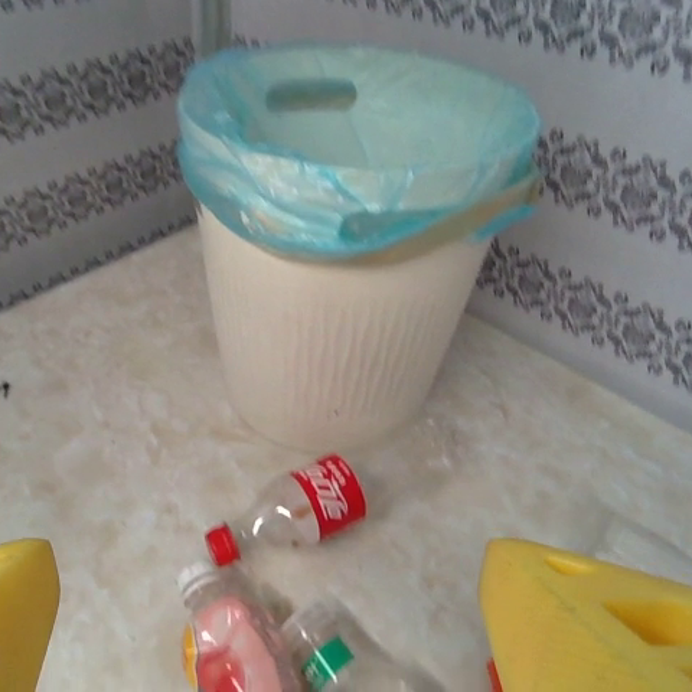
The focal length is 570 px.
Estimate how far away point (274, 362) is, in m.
0.474
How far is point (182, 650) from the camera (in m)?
0.417
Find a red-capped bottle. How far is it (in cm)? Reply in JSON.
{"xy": [310, 503], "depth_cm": 44.5}
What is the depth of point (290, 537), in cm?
46.3
